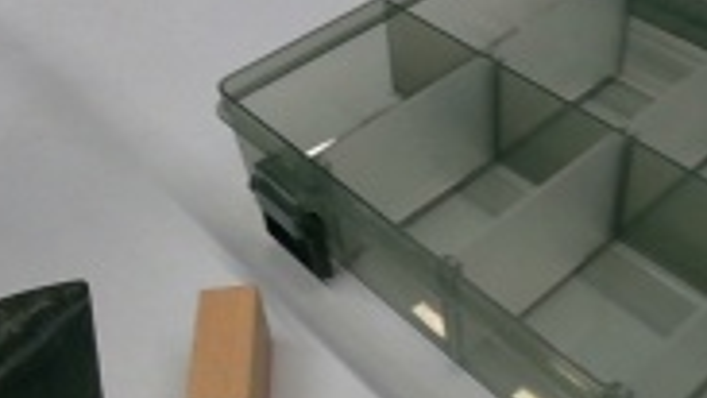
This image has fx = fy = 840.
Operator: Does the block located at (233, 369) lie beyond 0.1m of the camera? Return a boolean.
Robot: True
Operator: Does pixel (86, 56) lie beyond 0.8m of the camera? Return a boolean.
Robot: False
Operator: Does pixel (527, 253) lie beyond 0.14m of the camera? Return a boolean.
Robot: True
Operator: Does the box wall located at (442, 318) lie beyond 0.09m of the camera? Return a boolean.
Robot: True
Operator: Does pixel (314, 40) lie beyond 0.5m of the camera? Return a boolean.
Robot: False
